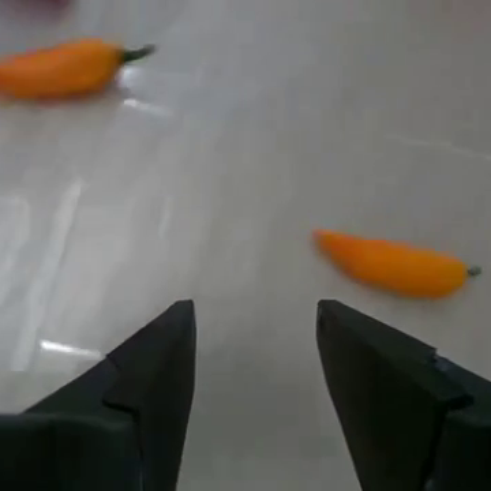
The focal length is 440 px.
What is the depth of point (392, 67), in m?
0.192
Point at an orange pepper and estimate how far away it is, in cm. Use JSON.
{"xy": [400, 268], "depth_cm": 16.0}
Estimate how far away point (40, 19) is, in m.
0.171
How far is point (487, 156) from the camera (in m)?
0.190
